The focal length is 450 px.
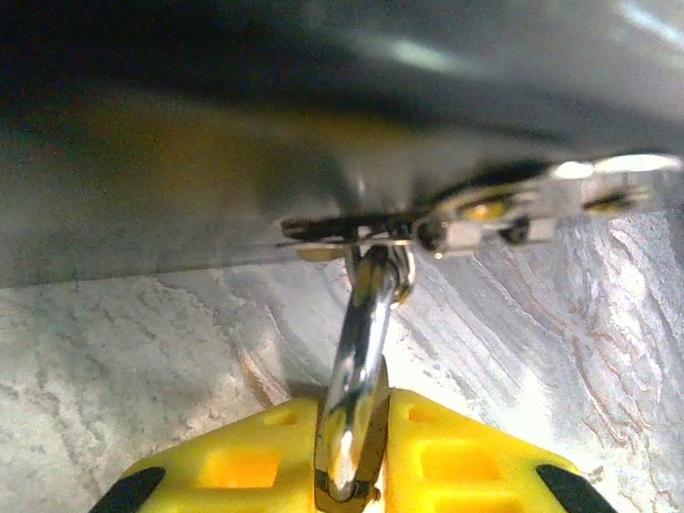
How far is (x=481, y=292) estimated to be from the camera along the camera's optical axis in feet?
0.50

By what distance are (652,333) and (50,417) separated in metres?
0.25

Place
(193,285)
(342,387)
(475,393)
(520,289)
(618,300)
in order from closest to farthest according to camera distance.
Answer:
(342,387)
(193,285)
(475,393)
(520,289)
(618,300)

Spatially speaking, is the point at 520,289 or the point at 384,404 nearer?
the point at 384,404

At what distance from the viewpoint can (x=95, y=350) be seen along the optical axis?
8.3cm

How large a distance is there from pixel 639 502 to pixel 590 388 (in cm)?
6.0

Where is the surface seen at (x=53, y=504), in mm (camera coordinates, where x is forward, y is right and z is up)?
(76, -49, -42)

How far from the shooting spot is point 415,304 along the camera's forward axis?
0.13m

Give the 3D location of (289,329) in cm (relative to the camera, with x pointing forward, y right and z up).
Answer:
(10.8, -1.2, -1.7)

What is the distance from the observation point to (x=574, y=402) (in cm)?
18.0

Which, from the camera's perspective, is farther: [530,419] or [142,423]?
[530,419]

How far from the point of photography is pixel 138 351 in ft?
0.28

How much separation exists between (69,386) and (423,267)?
96mm

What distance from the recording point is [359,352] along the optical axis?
0.07m

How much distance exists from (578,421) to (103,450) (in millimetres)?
170

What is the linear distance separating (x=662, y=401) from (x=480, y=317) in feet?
0.48

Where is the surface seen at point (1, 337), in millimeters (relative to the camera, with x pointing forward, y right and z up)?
(74, -57, -14)

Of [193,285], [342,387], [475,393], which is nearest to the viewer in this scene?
[342,387]

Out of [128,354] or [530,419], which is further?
[530,419]

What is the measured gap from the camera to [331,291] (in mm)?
116

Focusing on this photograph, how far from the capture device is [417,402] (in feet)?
0.28

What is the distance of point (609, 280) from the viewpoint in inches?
8.26
